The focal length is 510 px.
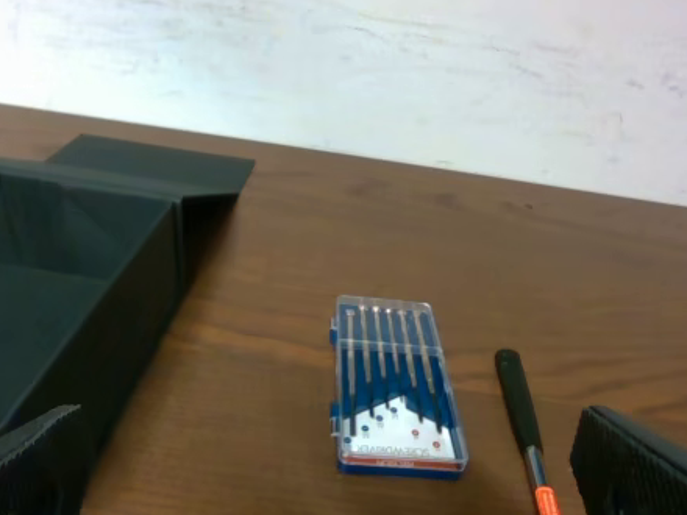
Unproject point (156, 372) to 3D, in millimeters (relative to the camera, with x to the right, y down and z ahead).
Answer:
(-114, 70, 305)

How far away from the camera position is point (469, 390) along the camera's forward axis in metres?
0.331

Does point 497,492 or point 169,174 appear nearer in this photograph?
point 497,492

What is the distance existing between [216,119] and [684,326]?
1.645 feet

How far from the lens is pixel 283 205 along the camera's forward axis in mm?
491

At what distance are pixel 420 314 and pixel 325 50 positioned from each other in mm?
306

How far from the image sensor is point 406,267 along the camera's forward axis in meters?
0.435

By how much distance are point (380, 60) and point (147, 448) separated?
429mm

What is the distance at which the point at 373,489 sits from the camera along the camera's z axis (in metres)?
0.264

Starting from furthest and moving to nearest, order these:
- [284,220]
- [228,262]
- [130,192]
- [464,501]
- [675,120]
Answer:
1. [675,120]
2. [284,220]
3. [228,262]
4. [130,192]
5. [464,501]

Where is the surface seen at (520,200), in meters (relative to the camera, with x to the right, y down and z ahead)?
(0.198, -0.064, 0.573)

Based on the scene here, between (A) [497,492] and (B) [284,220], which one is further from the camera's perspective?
(B) [284,220]

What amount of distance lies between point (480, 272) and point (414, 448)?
201 mm

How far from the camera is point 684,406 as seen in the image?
0.347 metres

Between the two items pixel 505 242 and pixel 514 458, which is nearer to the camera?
pixel 514 458

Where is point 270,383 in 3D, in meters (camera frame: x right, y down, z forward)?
(-0.045, 0.078, 0.311)

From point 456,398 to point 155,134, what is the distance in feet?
1.434

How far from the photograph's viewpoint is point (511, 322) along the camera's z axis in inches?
15.56

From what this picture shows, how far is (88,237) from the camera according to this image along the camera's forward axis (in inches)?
13.34

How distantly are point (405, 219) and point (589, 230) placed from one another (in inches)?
7.92

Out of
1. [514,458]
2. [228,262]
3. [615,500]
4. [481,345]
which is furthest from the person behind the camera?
[228,262]

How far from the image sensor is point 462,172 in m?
0.609

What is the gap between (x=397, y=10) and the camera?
1.639ft
